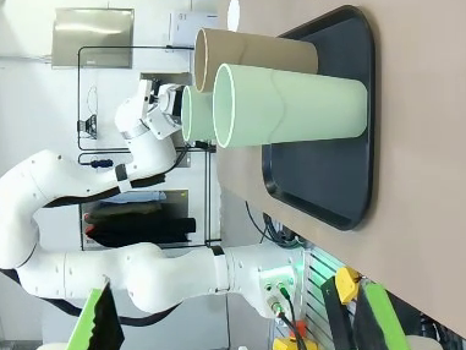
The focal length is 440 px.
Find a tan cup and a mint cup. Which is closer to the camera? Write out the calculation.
Tan cup: pixel (218, 47), depth ≈ 53.8 cm
Mint cup: pixel (264, 105), depth ≈ 42.4 cm
Comparison: 42.4 < 53.8
Closer to the camera: mint cup
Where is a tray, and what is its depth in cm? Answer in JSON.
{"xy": [321, 178], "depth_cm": 58.6}
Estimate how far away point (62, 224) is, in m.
4.12
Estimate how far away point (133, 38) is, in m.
4.19
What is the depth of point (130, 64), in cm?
420.1
